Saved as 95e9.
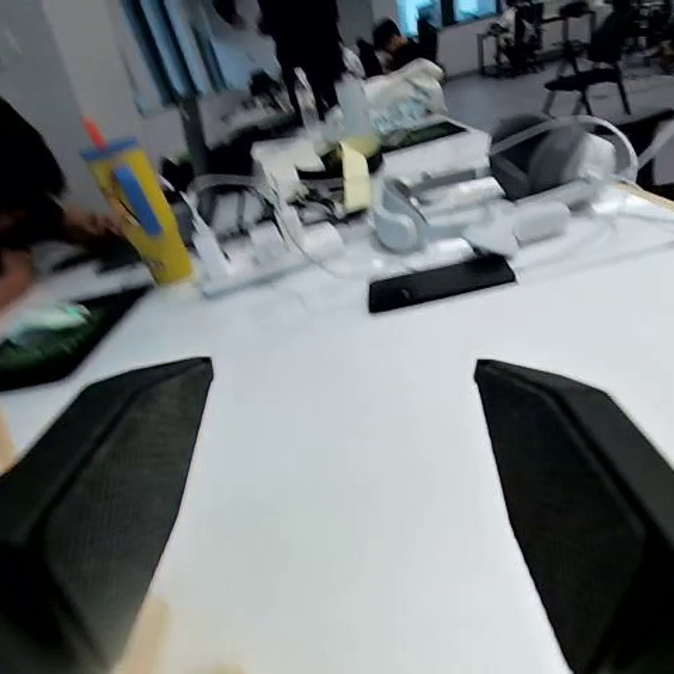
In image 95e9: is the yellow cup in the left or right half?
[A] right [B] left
B
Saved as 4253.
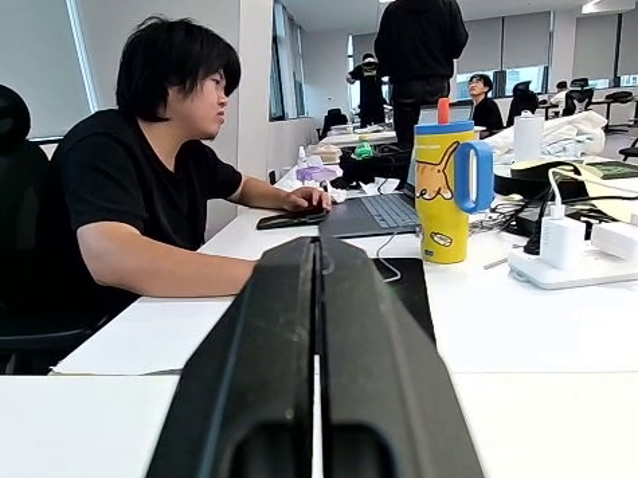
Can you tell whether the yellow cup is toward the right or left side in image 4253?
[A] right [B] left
A
